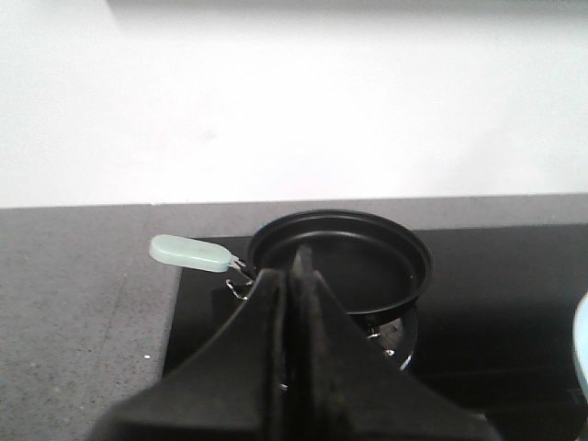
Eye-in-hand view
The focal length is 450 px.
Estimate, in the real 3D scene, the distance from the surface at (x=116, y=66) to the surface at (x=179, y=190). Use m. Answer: 0.189 m
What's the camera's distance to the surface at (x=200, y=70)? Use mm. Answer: 583 mm
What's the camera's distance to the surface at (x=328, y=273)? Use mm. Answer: 427 mm
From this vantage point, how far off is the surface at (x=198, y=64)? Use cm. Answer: 57.9 cm
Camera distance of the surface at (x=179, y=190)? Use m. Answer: 0.666 m
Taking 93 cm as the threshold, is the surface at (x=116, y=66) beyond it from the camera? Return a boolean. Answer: false
